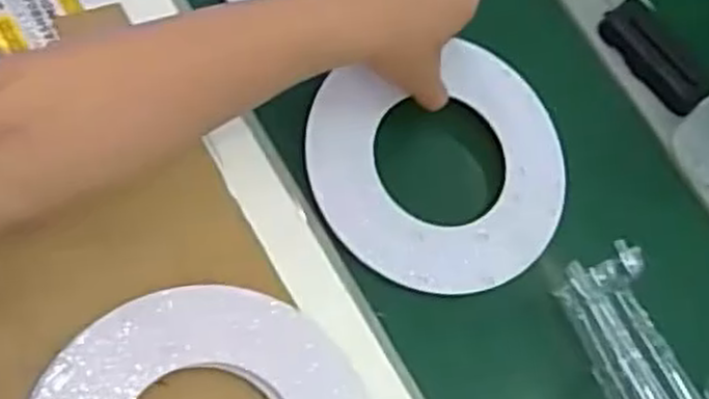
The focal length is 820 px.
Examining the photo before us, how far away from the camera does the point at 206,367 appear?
0.475m

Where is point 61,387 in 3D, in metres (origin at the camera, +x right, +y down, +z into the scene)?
(-0.165, 0.106, 0.451)

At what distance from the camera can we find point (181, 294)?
0.484 metres

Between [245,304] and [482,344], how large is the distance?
0.548ft

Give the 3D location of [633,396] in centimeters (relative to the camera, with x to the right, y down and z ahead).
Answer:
(18.1, 12.8, 52.2)

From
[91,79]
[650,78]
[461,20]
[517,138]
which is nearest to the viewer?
[91,79]

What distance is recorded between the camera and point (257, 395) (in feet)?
1.560

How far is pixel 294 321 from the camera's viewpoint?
488 mm

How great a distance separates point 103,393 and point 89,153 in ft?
0.450

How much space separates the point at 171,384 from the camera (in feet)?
1.541

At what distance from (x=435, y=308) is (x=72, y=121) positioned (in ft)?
0.856

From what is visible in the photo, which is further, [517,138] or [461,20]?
[517,138]

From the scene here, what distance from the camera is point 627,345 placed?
531 mm

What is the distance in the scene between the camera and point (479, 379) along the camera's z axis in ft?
1.762

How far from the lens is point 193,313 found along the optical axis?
48.0cm

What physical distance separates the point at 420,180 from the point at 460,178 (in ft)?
0.101

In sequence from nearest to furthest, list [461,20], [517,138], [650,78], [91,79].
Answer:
[91,79] < [461,20] < [517,138] < [650,78]

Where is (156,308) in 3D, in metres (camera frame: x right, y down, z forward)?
(-0.117, 0.065, 0.478)

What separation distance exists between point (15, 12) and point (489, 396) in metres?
0.417

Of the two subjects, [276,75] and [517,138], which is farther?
[517,138]

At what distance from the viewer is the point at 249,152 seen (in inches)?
21.52

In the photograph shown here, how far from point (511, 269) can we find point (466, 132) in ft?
0.346
